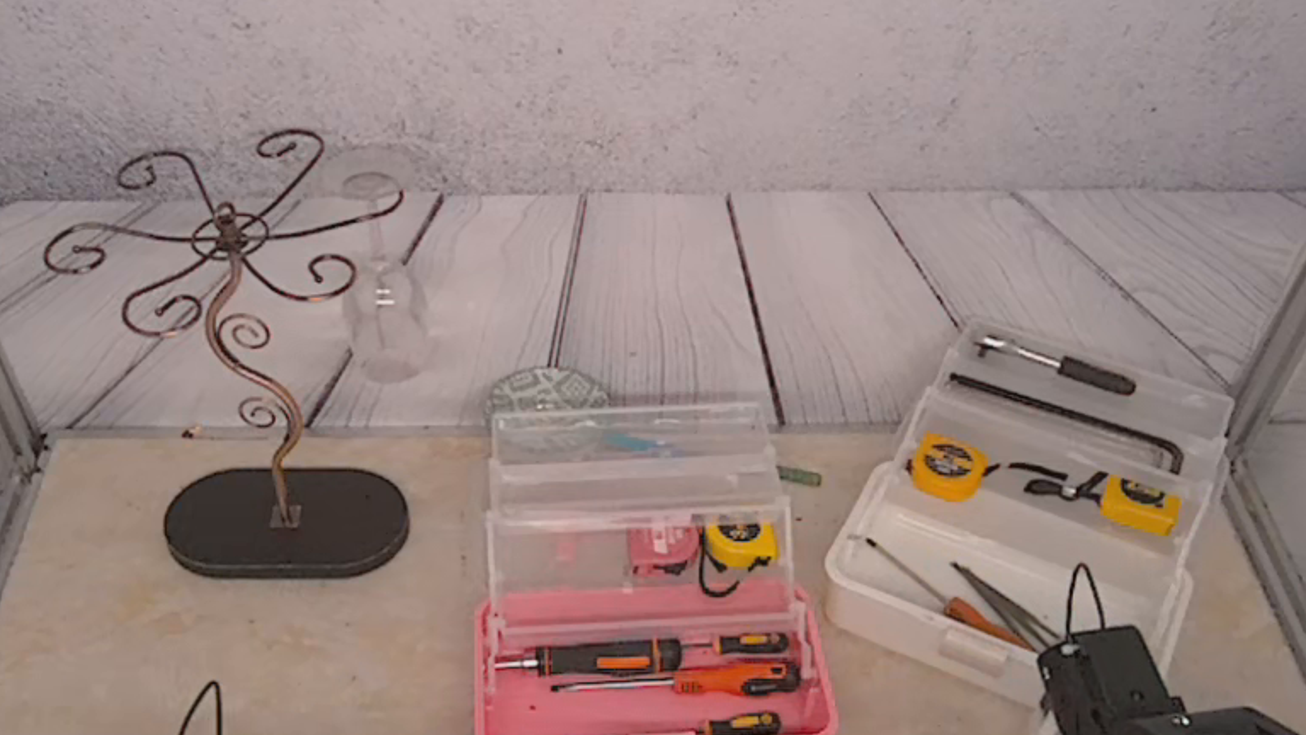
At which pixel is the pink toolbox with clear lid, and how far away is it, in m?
(640, 584), 1.029 m
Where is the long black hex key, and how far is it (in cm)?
(1174, 453), 106.2 cm
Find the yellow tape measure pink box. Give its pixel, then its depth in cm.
(759, 545), 102.8 cm
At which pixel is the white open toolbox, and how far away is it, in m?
(1044, 492), 1.092 m
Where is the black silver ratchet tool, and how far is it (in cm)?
(992, 339), 113.9 cm
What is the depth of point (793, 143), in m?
1.042
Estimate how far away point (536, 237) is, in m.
1.112
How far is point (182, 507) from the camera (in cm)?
115.8
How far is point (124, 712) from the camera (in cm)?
104.2
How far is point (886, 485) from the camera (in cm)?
107.8
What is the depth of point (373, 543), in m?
1.132
